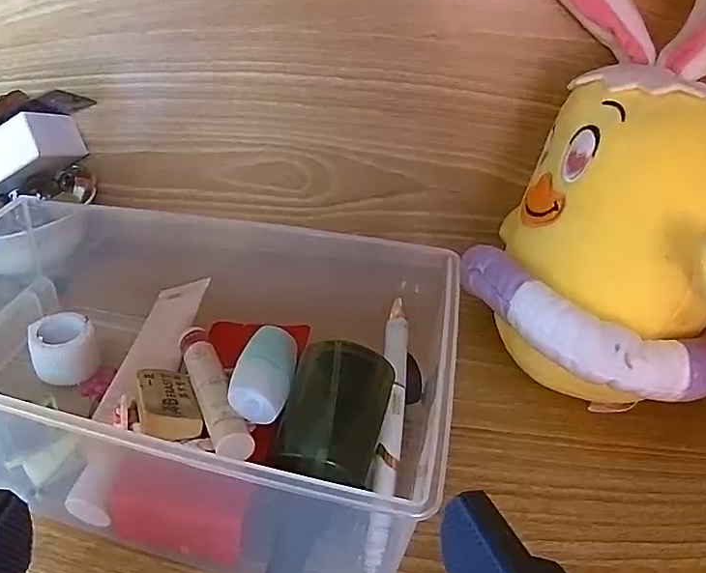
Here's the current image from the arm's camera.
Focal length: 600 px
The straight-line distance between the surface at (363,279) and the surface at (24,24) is 12.3 in.
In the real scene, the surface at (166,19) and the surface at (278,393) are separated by 10.8 in, point to point.
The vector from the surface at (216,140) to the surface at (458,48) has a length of 6.9 in.
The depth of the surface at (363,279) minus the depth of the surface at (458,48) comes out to -1.9 in.
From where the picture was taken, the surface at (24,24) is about 14.3 in away.
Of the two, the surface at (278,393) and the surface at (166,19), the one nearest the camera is the surface at (278,393).
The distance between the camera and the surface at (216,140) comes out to 15.8 in.
